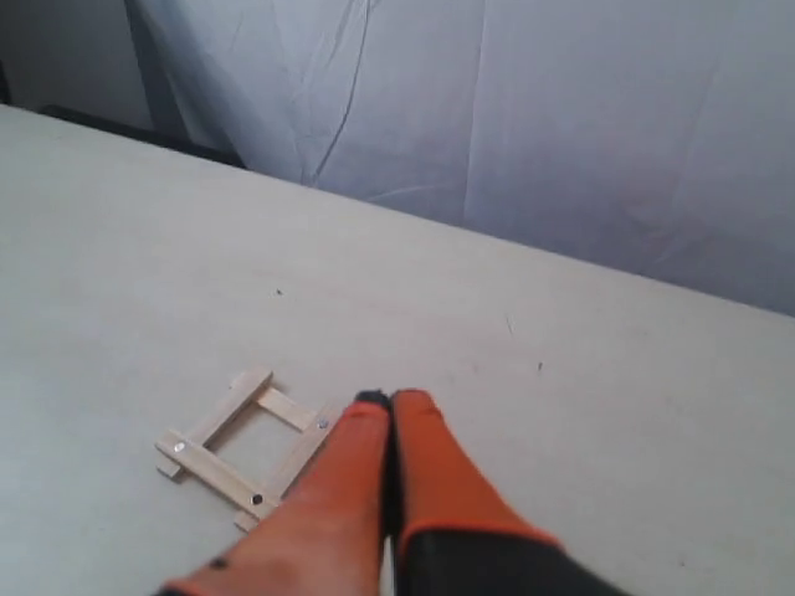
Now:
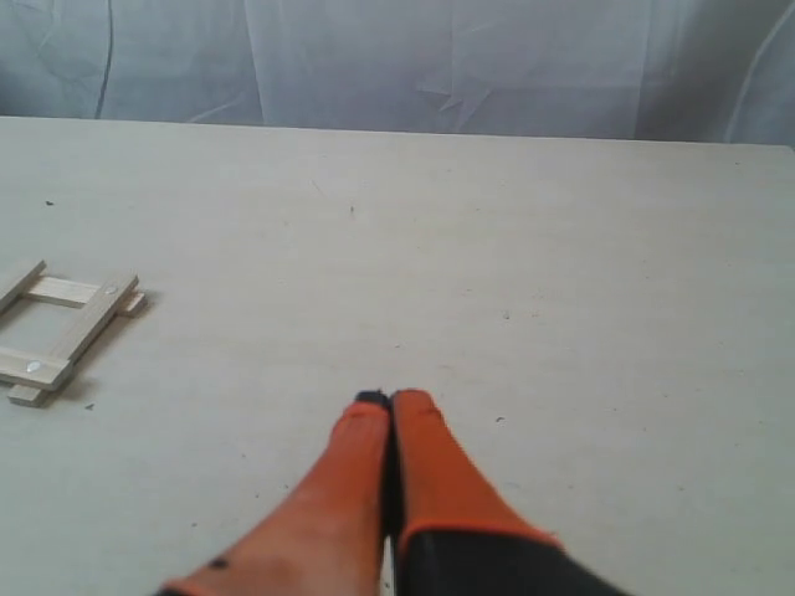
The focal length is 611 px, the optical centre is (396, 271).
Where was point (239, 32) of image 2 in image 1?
[462, 129]
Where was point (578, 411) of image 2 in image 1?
out of view
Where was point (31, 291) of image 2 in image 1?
[259, 401]
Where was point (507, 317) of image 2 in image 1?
[681, 561]
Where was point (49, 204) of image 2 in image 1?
[278, 293]
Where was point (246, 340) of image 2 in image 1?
hidden
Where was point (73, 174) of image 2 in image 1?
[299, 259]
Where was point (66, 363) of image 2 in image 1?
[279, 502]
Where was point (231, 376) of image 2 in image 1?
hidden
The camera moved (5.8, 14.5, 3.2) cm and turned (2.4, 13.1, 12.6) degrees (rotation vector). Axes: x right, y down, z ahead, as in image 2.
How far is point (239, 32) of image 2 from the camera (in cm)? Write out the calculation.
Match in image 1: (462, 129)
Lens distortion: small
Corrected for the turn = (462, 129) rotated by (-2.4, -13.1, -12.6) degrees = (293, 159)
Shift in y = 159 - 32 = 127 px
Pixels from centre = 159 - 271 = -112 px
Depth = (focal length × move down - pixels from centre × move ahead) / shift = (611 × 14.5 - (-112) × 3.2) / 127 = (8859.5 - (-358.4)) / 127 = 9217.9 / 127 = 72.6 cm
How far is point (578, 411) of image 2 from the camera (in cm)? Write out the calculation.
Match in image 1: out of view, so can't triangulate
Depth ≈ 34.2 cm
